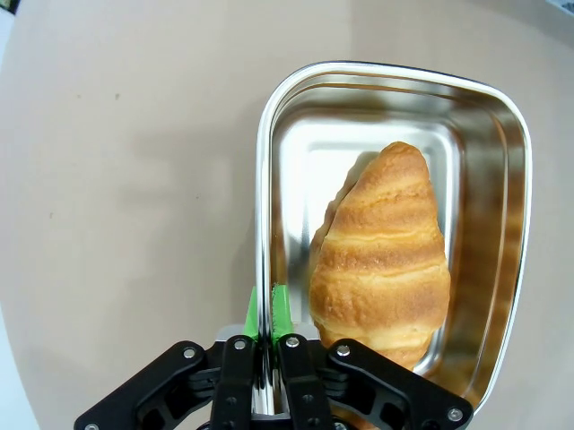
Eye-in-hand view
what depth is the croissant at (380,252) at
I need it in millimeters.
139
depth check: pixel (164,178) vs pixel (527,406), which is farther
pixel (527,406)
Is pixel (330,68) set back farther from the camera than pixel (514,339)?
Nope
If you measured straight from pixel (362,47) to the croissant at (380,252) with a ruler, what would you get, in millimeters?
121
